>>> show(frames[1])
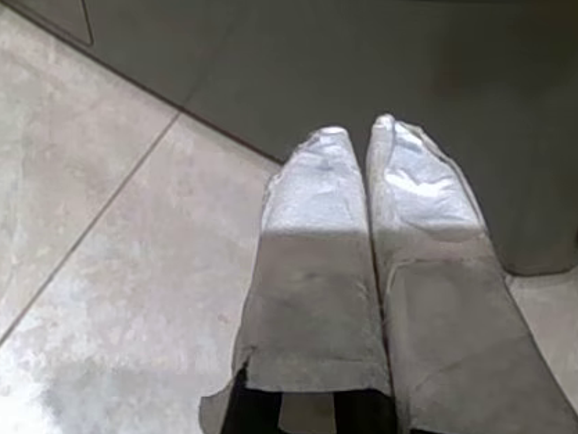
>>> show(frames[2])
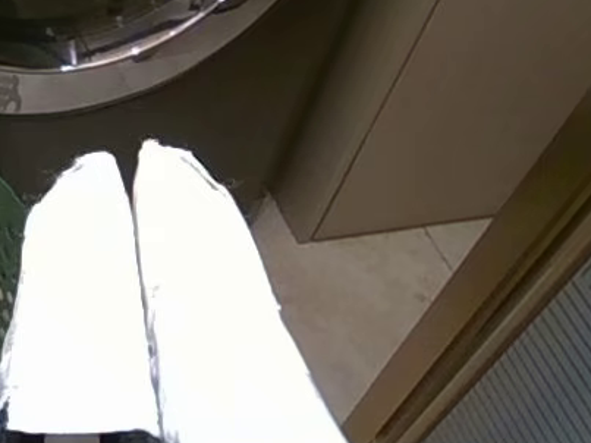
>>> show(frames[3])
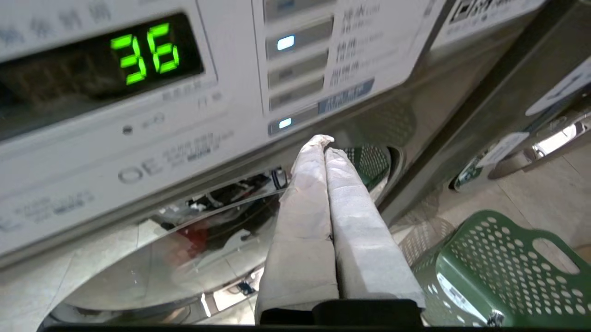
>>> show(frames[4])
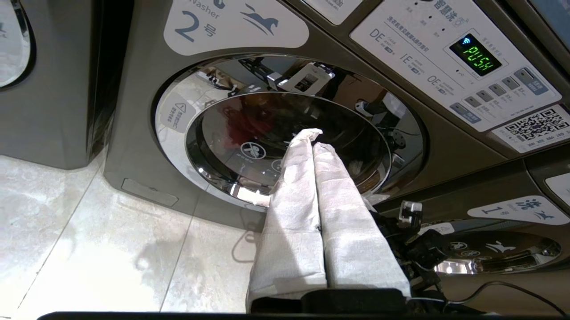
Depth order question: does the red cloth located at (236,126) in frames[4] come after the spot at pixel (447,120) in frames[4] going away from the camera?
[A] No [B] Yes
[B] Yes
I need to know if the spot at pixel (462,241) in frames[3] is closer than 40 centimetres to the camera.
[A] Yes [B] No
[B] No
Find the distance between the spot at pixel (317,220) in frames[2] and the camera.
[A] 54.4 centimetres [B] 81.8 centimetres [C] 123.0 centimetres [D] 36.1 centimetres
[C] 123.0 centimetres
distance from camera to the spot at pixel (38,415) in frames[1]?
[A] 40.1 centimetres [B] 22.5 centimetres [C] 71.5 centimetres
[C] 71.5 centimetres
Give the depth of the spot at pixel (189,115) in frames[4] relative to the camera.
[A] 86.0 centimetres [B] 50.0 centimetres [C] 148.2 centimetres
[B] 50.0 centimetres
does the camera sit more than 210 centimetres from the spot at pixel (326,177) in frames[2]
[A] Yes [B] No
[B] No
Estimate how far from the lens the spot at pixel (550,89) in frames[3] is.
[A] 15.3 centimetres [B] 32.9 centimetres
[B] 32.9 centimetres
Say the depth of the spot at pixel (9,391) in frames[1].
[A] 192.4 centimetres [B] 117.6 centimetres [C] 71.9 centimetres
[C] 71.9 centimetres
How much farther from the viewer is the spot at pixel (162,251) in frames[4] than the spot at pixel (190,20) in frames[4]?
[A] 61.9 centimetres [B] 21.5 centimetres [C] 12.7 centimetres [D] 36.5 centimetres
[A] 61.9 centimetres
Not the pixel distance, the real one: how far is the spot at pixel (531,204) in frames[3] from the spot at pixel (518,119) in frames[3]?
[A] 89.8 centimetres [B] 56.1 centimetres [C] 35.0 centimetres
[A] 89.8 centimetres
